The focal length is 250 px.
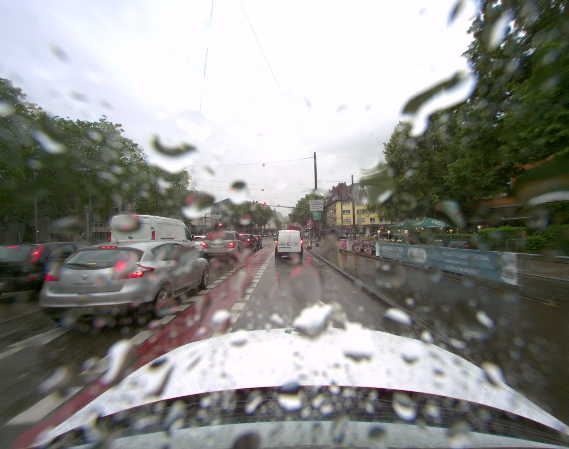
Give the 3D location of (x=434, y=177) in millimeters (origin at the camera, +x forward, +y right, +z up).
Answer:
(30601, 18936, 5798)

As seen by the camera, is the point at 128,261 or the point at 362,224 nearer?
the point at 128,261

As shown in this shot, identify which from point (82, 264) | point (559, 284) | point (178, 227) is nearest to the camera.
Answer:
point (82, 264)

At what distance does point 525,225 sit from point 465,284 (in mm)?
28784

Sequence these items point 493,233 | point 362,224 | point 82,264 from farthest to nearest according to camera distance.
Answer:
point 362,224 > point 493,233 > point 82,264

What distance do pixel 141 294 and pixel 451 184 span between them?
479 inches

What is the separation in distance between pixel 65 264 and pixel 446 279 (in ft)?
29.0

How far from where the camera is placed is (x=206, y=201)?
116ft

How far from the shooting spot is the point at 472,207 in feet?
108

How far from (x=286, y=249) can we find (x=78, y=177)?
46.4 m

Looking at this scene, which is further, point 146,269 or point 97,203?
point 97,203

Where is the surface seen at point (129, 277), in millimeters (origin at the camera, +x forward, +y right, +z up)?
(4330, -2550, -872)

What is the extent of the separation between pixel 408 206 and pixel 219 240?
25.3 metres

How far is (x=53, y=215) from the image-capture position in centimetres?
5210

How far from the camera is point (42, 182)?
4081cm

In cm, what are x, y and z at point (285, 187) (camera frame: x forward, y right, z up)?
(3236, 29, 459)

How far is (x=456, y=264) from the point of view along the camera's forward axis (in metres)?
6.88

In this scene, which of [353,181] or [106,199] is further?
[106,199]

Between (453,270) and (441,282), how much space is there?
969 mm

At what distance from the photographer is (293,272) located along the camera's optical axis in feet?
48.6

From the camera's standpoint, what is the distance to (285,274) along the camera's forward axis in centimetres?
1473

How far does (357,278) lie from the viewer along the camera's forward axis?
7.77 metres

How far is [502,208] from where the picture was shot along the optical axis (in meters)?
27.8
